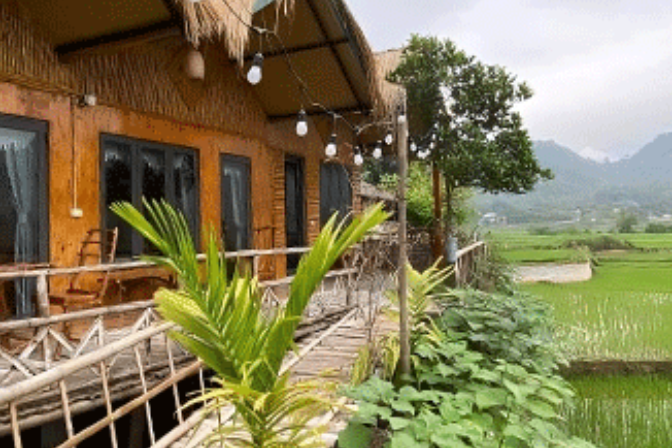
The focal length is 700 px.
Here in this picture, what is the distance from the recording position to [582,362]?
12.0 m

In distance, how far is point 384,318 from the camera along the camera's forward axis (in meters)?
7.97

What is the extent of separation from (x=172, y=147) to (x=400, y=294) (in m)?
5.20

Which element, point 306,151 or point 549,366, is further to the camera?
point 306,151

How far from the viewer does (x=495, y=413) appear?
4.73 metres

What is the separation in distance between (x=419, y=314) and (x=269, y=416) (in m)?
3.48

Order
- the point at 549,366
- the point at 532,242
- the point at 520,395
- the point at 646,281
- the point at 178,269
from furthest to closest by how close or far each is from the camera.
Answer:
the point at 532,242, the point at 646,281, the point at 549,366, the point at 520,395, the point at 178,269

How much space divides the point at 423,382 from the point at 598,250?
130ft

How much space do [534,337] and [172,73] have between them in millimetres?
5663

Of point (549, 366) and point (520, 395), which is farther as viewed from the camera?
point (549, 366)

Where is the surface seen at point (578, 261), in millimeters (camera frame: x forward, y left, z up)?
(32881, -11114, -1666)

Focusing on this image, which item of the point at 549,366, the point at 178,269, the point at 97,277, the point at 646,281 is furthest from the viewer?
the point at 646,281

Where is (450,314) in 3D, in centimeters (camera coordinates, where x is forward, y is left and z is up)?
(699, -112, -88)

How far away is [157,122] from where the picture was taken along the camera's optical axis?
358 inches

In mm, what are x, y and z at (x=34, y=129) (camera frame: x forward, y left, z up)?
(7253, 3194, 1005)

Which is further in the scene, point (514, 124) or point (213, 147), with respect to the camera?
point (514, 124)

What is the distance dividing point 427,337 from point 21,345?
3.85 metres

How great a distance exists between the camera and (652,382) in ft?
37.2

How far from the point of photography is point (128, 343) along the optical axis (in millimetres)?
4498

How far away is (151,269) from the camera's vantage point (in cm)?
861

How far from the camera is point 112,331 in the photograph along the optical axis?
278 inches

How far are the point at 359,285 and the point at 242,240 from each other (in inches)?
81.1

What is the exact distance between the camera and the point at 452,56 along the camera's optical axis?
17.0 meters
